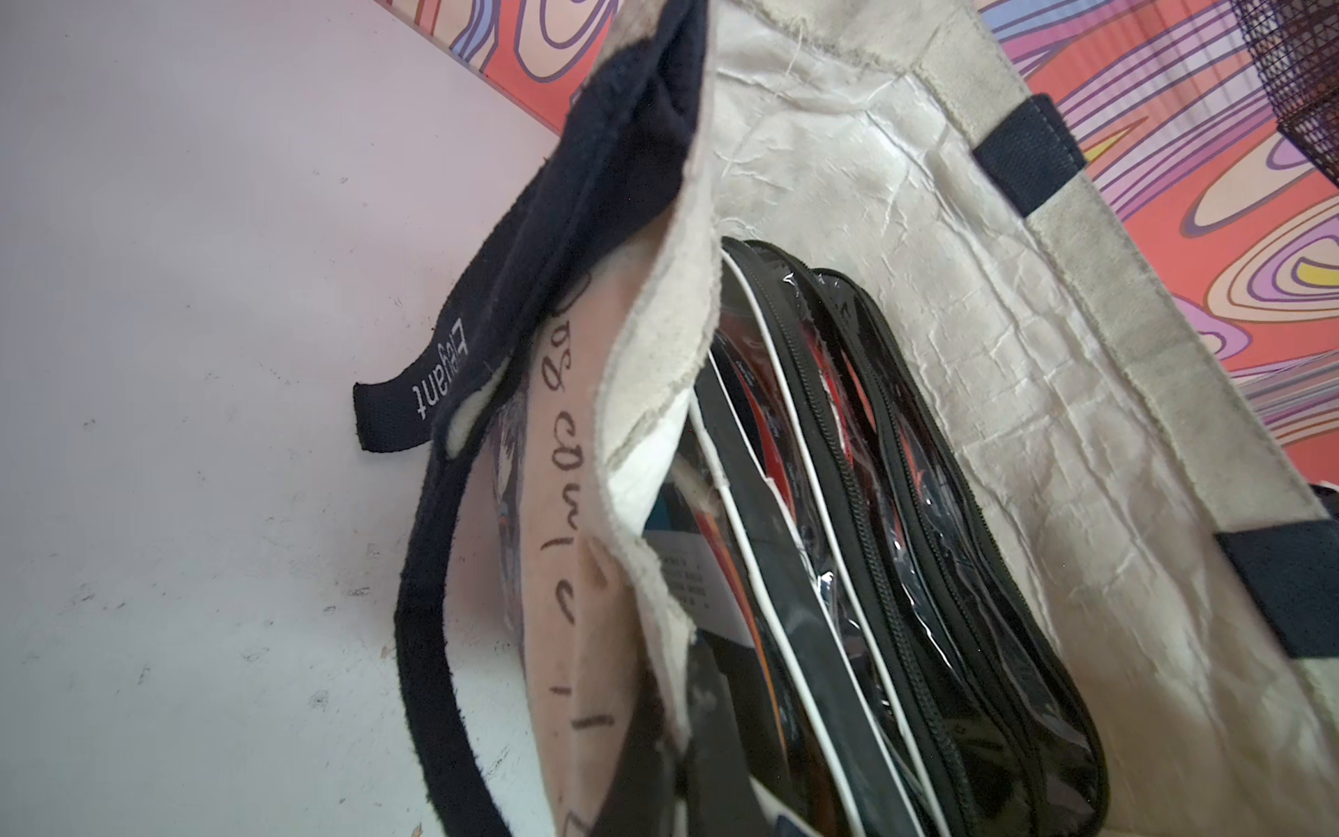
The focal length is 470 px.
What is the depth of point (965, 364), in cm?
23.9
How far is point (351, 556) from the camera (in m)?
0.208
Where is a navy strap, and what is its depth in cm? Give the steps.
Pixel: (1029, 155)
Edge pixels: (1005, 119), (1061, 186)
Size in pixels = √((1061 - 1005)² + (186 - 119)²) = 87 px
Actual size ≈ 3.6 cm
Depth = focal length · actual size / size in pixels = 470 · 3.6 / 87 = 19.4 cm
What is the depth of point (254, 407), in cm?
21.1
